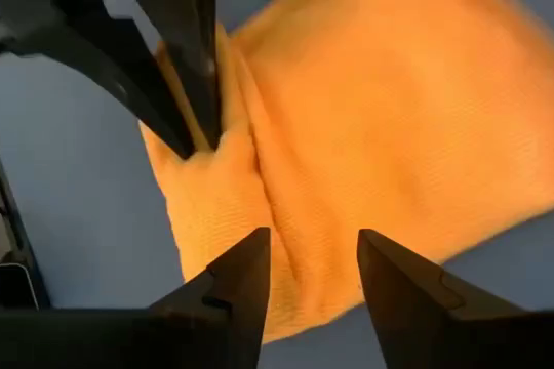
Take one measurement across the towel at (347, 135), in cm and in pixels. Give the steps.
True size ≈ 17.9 cm
Edge pixels: (171, 225), (551, 33)
Size in the image = √((551 − 171)² + (225 − 33)²) = 426 px
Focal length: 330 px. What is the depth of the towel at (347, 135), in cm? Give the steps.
Distance from the camera = focal length × true size ÷ size in the image = 330 × 17.9 ÷ 426 = 13.9 cm
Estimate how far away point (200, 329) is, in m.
0.043
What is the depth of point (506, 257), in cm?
11.6
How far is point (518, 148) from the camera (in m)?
0.123
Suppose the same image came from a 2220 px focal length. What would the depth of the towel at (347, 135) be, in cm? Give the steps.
Distance from the camera = focal length × true size ÷ size in the image = 2220 × 17.9 ÷ 426 = 93.3 cm
